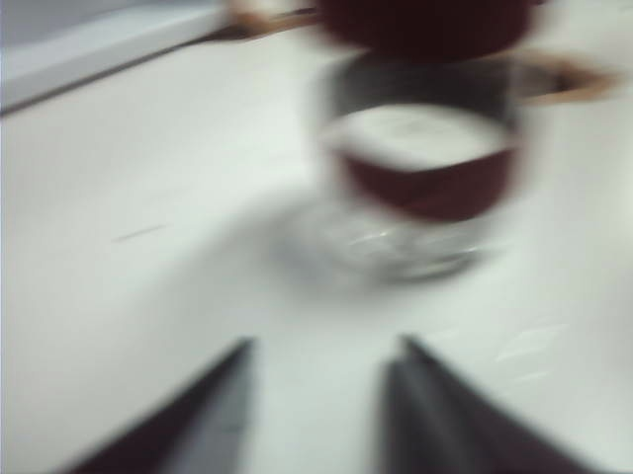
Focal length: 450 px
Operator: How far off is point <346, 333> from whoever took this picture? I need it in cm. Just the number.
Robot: 15
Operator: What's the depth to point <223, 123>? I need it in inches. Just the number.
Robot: 10
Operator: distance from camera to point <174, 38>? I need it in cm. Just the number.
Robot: 32
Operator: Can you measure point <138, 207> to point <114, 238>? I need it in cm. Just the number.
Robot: 2
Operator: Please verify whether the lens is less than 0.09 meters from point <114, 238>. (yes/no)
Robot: No.
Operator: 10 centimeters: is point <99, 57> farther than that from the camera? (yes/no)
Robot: Yes.
